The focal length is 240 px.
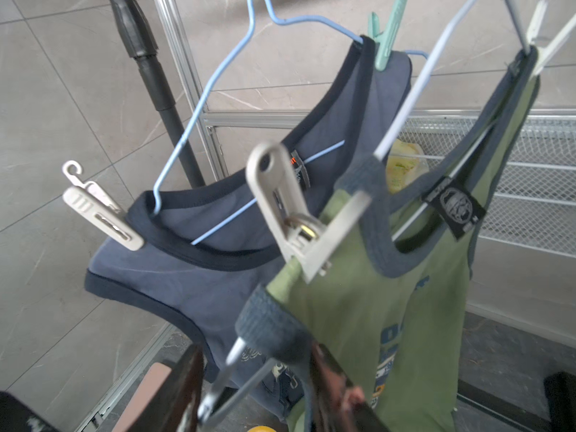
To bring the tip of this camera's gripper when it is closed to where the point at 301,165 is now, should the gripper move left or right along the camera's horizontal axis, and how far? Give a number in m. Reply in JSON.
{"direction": "right", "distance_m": 0.022}

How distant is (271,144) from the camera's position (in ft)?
0.246

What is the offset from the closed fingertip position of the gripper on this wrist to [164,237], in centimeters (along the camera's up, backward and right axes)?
(3.5, -7.8, -8.3)

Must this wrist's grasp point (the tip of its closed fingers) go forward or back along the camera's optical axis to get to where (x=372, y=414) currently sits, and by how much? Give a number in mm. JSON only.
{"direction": "back", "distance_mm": 30}

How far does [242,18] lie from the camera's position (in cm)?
48.8

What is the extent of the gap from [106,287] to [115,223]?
5.1 cm

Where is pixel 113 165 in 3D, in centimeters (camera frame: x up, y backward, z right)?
(10.6, -50.1, -39.4)

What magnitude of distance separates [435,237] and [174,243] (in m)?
0.205

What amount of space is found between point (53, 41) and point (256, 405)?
2.499 feet

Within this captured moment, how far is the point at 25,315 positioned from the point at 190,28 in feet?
2.200

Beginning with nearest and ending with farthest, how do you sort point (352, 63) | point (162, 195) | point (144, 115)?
1. point (162, 195)
2. point (352, 63)
3. point (144, 115)

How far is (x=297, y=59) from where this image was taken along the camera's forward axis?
49.0 cm

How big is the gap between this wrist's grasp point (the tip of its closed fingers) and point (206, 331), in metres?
0.180

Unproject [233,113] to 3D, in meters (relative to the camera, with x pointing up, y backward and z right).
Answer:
(0.254, -0.630, -0.148)

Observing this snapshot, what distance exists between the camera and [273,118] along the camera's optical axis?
0.579 metres

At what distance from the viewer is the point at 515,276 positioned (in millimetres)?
552

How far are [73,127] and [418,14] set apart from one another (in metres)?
0.621

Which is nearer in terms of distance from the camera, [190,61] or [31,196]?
[31,196]

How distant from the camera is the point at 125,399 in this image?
546mm

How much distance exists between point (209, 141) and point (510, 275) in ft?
2.573

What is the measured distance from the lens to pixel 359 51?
23.8cm

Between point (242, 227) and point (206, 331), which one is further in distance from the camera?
point (206, 331)

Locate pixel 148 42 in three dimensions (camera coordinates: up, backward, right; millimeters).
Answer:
(169, -238, -146)

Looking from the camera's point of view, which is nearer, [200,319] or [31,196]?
[200,319]

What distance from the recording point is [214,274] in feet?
0.715

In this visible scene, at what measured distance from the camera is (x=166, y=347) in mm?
626

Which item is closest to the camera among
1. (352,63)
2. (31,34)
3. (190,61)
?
(352,63)
